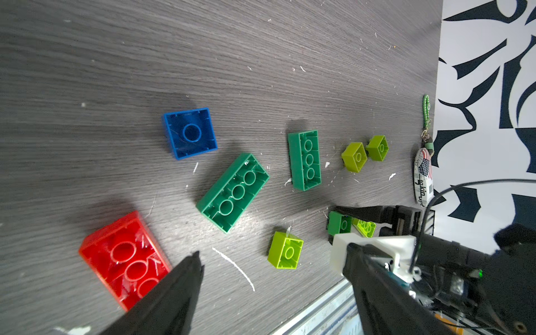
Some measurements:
Please say whether the red brick located at <124, 261> lies to the right of the robot's hand. Return a boolean.
=> False
Gripper frame: the blue brick located at <190, 133>'s up/down offset from the tool axis? (in metres)
=> Up: 0.042 metres.
How far should the hand move laterally to line up with the lime square brick located at <285, 250>? (in metres)
=> Right: 0.014 metres.
fingertips to the blue brick located at <190, 133>, forward component along the gripper's pointing direction only? (in metres)
=> About 0.074 metres.
Does the lego located at <233, 193> lie closer than 0.2 metres to the tips of the claw? Return a boolean.
=> True
Relative to the gripper, how far over to the left or right is the blue brick located at <190, 133>? (in metres)
=> Left: 0.063 metres.
